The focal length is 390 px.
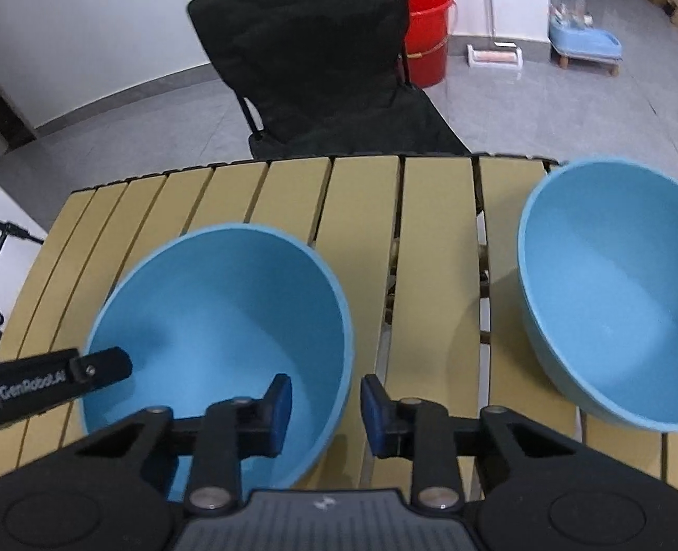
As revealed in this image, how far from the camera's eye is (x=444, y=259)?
0.803ft

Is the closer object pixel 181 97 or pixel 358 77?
pixel 358 77

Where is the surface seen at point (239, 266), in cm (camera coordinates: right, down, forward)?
(-5.5, -0.5, 21.2)

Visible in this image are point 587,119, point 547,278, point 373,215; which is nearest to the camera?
point 547,278

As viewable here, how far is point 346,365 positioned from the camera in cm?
14.8

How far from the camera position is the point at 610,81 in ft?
3.433

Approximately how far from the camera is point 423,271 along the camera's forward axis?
9.61 inches

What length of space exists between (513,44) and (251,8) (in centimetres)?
107.4

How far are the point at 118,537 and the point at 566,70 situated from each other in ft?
5.245

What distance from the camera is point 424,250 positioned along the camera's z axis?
252mm

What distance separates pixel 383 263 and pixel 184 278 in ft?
0.411

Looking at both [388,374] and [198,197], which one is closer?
[388,374]

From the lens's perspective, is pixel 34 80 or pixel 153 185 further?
pixel 34 80

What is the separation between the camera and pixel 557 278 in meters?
0.195

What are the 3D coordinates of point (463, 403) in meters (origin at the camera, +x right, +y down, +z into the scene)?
(0.068, 0.069, 0.195)

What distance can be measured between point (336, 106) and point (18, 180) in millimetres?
2216

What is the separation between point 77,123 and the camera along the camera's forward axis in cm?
181.4

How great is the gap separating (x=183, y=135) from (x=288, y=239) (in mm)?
1407

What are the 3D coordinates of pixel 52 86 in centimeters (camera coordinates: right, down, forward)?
(-162.2, -110.7, 156.2)

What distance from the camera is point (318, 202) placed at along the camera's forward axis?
294 mm

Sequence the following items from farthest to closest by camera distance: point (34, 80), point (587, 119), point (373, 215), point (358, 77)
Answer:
point (34, 80) > point (587, 119) > point (358, 77) > point (373, 215)

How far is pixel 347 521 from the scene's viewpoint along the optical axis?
0.049 meters

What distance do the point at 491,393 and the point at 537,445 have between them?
134 millimetres
